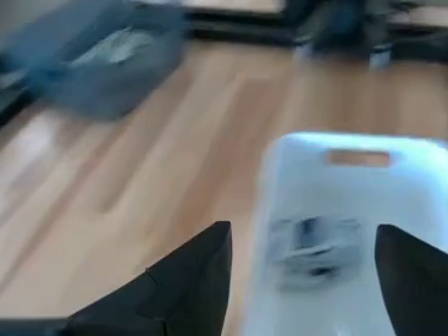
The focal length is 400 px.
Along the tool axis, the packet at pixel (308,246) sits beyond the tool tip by 7.4 inches.
